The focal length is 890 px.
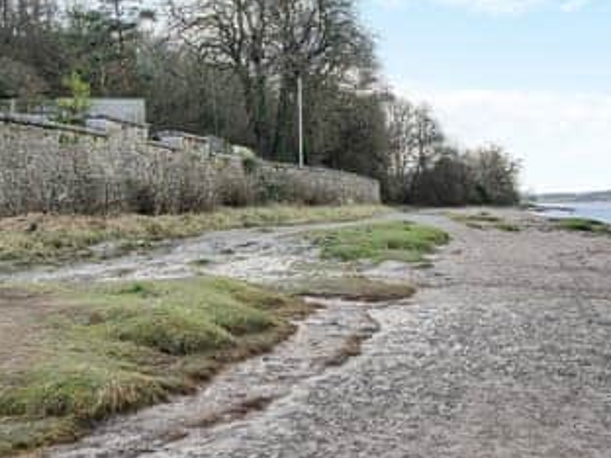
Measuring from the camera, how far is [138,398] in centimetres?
511

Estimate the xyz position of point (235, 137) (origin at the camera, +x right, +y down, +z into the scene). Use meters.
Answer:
(-3.96, -5.11, 50.43)

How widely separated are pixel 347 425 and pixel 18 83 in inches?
1478

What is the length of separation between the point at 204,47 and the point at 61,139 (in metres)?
27.4

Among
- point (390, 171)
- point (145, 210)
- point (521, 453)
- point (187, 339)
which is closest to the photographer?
point (521, 453)

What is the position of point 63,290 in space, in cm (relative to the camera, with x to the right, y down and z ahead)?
(-235, 60, 846)

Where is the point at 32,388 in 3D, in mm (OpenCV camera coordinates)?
(-1543, 899, 4859)

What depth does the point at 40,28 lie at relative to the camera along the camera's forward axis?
49.5 metres

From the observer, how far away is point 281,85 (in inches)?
2064

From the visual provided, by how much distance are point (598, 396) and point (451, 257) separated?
37.6ft

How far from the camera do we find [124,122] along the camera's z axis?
2689 cm

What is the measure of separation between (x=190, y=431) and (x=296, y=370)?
1.77 m

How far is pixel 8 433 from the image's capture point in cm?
428

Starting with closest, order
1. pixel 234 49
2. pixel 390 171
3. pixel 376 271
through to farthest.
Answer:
pixel 376 271
pixel 234 49
pixel 390 171

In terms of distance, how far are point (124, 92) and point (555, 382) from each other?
148 ft

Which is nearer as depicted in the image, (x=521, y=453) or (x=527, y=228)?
(x=521, y=453)

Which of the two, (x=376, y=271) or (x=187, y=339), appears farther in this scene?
(x=376, y=271)

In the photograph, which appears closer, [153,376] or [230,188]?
[153,376]

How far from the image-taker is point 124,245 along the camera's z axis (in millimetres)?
17728

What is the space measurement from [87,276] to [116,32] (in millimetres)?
42143

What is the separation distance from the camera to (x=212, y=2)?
160 feet

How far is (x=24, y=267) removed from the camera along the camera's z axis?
44.9 ft

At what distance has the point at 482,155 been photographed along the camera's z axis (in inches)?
3068
